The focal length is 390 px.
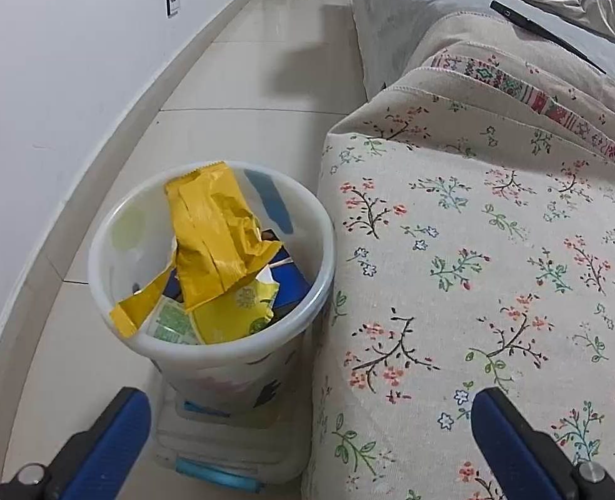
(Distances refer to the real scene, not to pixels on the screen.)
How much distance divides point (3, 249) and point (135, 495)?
0.410 m

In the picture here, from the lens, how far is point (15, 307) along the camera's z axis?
0.467 m

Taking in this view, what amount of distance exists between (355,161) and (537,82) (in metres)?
0.205

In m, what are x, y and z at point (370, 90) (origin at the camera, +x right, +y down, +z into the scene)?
(0.149, -0.384, 0.858)

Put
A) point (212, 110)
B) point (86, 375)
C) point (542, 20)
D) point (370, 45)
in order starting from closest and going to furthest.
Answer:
point (86, 375), point (542, 20), point (370, 45), point (212, 110)

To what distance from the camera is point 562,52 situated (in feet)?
1.000

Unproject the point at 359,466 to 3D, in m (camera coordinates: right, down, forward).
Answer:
(0.026, 0.108, 0.171)

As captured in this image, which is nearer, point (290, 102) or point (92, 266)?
point (92, 266)

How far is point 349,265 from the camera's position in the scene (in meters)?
0.251

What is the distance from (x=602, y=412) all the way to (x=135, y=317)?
12.19 inches

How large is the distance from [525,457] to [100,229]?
0.991ft

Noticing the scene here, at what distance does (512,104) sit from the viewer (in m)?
0.311

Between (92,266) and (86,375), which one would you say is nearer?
(92,266)

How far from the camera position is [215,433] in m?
0.352

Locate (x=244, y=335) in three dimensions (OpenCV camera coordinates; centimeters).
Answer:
(-4.4, 5.8, 25.8)

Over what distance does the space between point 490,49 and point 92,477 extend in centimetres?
40.4

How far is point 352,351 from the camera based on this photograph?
0.699 ft

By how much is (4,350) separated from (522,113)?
728 millimetres

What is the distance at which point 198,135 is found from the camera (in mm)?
896

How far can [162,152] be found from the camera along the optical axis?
2.786ft

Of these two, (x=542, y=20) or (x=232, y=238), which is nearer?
(x=232, y=238)

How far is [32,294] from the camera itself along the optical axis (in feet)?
1.677

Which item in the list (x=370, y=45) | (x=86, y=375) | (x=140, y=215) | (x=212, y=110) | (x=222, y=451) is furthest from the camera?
(x=212, y=110)
